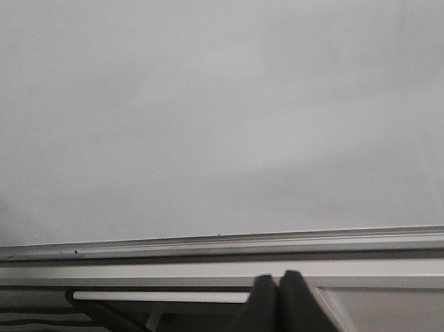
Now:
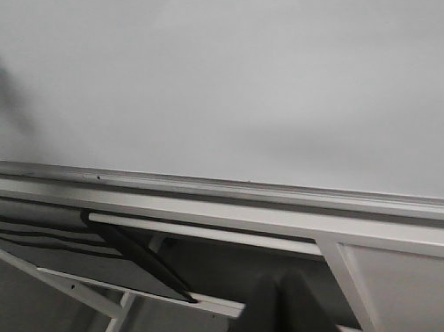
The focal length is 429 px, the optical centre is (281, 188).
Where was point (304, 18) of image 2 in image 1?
[234, 72]
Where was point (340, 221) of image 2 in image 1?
[315, 265]
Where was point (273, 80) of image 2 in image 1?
[220, 132]
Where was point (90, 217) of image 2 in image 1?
[75, 296]
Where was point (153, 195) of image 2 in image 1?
[132, 263]
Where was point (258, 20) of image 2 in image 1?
[195, 79]
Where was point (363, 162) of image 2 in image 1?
[320, 201]
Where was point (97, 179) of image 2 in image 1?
[74, 254]
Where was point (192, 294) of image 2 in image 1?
out of view
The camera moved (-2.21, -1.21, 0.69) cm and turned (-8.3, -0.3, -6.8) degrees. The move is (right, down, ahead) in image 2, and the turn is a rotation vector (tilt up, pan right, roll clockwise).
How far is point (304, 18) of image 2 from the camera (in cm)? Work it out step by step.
In image 1: (234, 72)
Lens distortion: small
Corrected for the turn = (234, 72) rotated by (8.3, 0.3, 6.8) degrees = (252, -3)
Disparity in x = 252 - 304 = -52 px
Pixels from centre = 252 - 281 = -29 px
Depth = (focal length * move right - pixels from centre * move ahead) / disparity = (429 * (-2.21) - (-29) * 0.69) / (-52) = (-948.09 - (-20.01)) / (-52) = -928.08 / (-52) = 17.8 cm
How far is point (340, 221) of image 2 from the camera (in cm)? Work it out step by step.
In image 1: (315, 265)
Lens distortion: small
Corrected for the turn = (315, 265) rotated by (8.3, 0.3, 6.8) degrees = (311, 206)
Disparity in x = 311 - 340 = -29 px
Pixels from centre = 311 - 281 = 30 px
Depth = (focal length * move right - pixels from centre * move ahead) / disparity = (429 * (-2.21) - 30 * 0.69) / (-29) = (-948.09 - 20.7) / (-29) = -968.79 / (-29) = 33.4 cm
